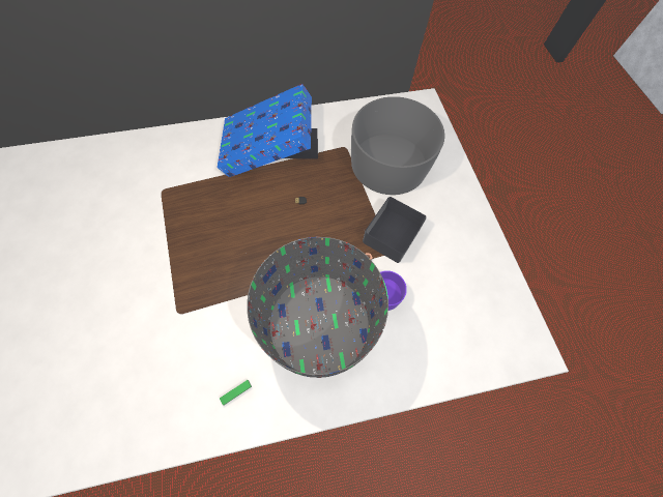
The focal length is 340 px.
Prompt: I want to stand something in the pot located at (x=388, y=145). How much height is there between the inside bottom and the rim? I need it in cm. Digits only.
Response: 12.2

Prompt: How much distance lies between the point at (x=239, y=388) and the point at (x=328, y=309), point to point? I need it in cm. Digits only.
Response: 24.3

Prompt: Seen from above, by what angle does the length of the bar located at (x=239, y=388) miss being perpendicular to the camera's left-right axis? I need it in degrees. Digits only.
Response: 54

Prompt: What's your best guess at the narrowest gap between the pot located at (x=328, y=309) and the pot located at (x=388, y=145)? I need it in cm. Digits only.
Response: 24.9

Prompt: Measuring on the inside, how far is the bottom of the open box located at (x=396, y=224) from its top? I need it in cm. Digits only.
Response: 5.0

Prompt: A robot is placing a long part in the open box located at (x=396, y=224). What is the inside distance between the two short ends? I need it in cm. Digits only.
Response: 11.7

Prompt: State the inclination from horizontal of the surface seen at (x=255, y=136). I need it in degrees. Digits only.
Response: 27

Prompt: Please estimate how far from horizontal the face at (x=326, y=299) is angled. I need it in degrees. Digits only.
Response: 0

